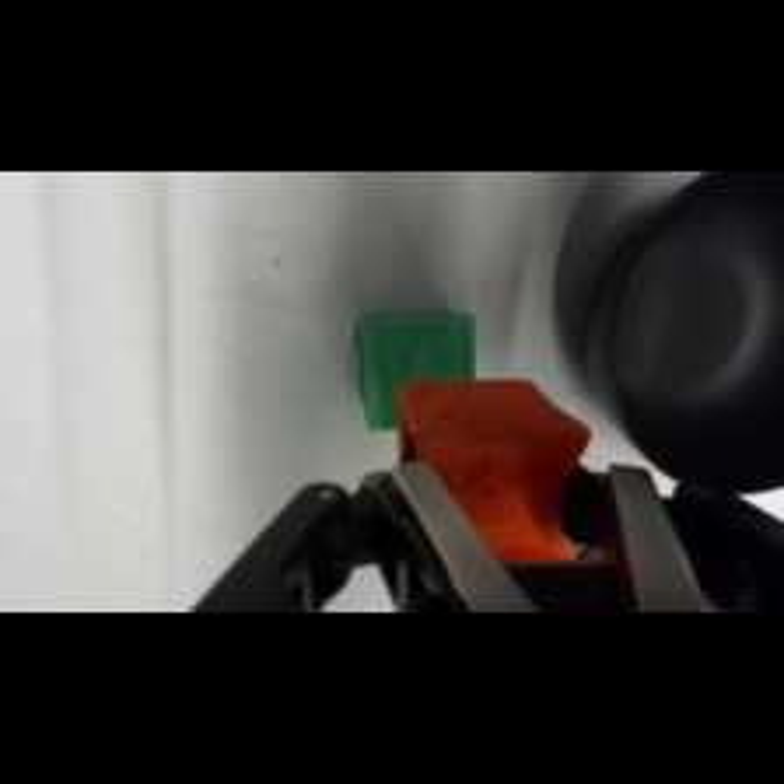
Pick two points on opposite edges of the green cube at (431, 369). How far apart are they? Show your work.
Physical size ≈ 5.7 cm
Endpoints: (358, 369), (474, 369)
Size in pixels = 474 - 358 = 116 px
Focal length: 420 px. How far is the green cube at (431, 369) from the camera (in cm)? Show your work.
Distance from the camera = focal length · physical size / size in pixels = 420 · 5.7 / 116 = 20.6 cm
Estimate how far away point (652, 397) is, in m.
0.28
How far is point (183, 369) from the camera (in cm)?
24.6
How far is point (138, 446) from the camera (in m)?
0.25
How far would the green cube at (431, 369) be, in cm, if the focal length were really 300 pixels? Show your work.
Distance from the camera = focal length · physical size / size in pixels = 300 · 5.7 / 116 = 14.7 cm
